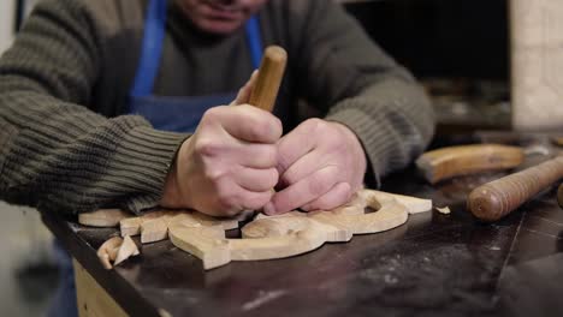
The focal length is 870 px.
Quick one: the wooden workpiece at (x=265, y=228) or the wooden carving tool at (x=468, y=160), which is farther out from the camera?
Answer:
The wooden carving tool
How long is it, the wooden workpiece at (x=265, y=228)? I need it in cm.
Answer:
27.9 centimetres
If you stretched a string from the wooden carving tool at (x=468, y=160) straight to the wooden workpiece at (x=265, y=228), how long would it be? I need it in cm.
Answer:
32.5 centimetres
